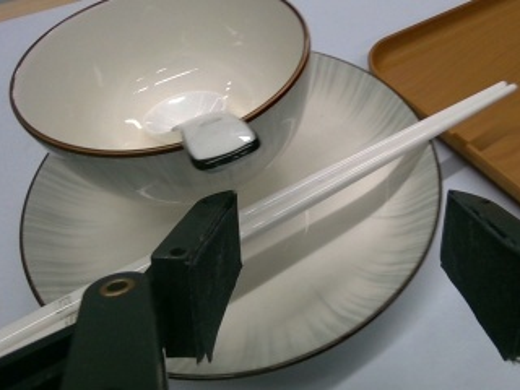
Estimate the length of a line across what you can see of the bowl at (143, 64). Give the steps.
Actual size ≈ 10.8 cm
Opposite edges: (13, 78), (301, 78)
Size in the image = 301 - 13 = 288 px
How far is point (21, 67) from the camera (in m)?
0.135
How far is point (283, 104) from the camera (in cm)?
12.1
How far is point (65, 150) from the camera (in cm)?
10.8
